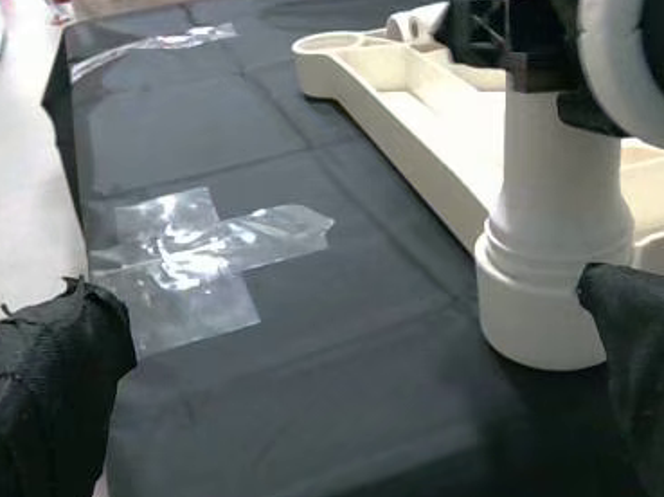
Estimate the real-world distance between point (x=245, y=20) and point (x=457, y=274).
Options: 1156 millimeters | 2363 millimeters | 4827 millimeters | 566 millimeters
566 millimeters
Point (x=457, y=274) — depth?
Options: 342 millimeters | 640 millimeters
342 millimeters
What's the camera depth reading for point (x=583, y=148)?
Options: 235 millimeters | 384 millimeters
235 millimeters
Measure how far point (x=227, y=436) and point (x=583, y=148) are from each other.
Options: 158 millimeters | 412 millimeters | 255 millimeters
158 millimeters
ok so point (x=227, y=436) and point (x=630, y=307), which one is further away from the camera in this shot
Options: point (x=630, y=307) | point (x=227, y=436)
point (x=227, y=436)
